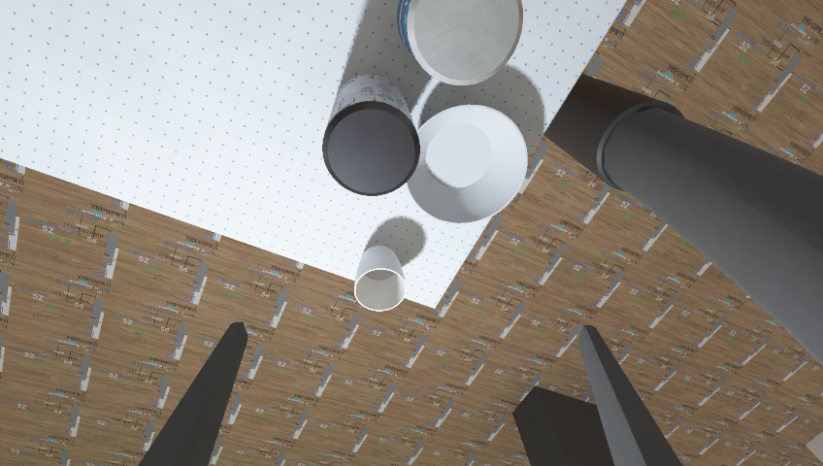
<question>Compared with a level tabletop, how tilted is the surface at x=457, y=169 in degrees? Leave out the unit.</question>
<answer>0</answer>
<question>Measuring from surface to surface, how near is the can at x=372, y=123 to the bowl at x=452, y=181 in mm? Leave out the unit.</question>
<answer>5</answer>
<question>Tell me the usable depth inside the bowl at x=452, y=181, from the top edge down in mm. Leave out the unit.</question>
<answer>34</answer>
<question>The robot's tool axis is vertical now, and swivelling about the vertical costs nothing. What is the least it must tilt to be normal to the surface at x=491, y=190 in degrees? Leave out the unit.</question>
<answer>54</answer>
